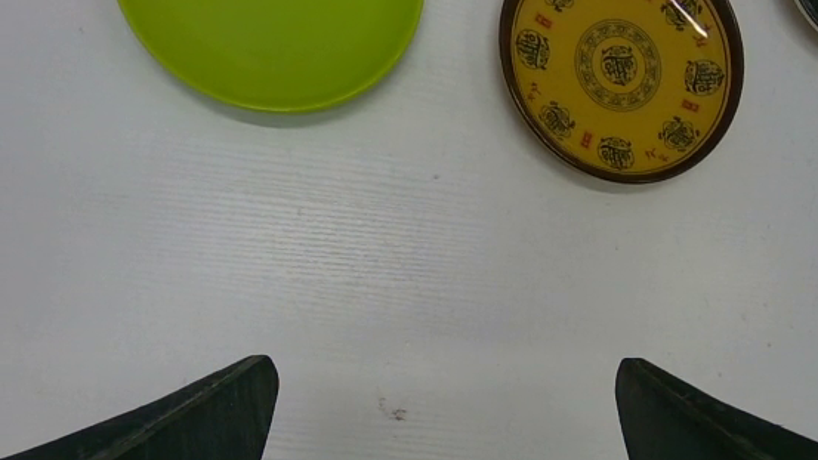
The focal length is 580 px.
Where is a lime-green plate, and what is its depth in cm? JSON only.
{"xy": [268, 14], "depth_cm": 29.7}
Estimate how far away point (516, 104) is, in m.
0.311
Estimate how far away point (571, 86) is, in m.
0.331
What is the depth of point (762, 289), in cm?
35.7
